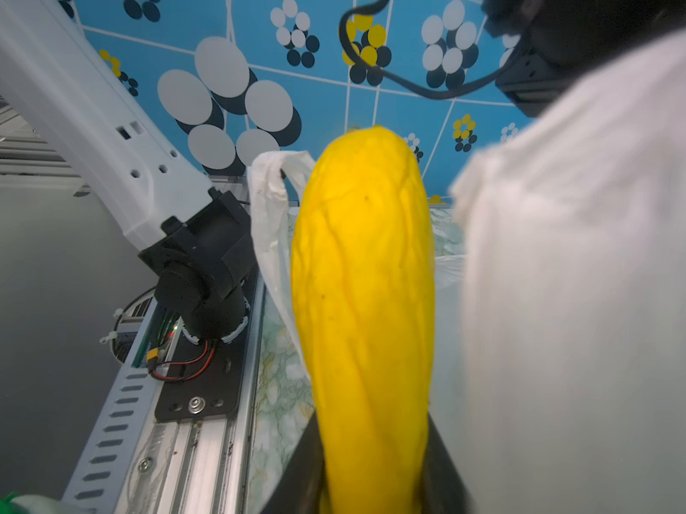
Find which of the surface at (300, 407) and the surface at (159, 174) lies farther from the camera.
the surface at (300, 407)
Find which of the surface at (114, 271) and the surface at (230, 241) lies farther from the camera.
the surface at (114, 271)
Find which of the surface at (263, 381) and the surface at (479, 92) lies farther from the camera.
the surface at (479, 92)
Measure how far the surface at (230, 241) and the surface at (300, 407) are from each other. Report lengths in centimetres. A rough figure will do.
17 centimeters
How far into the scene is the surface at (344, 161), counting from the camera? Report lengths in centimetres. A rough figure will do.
7 centimeters
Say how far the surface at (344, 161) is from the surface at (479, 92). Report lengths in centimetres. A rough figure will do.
57 centimeters
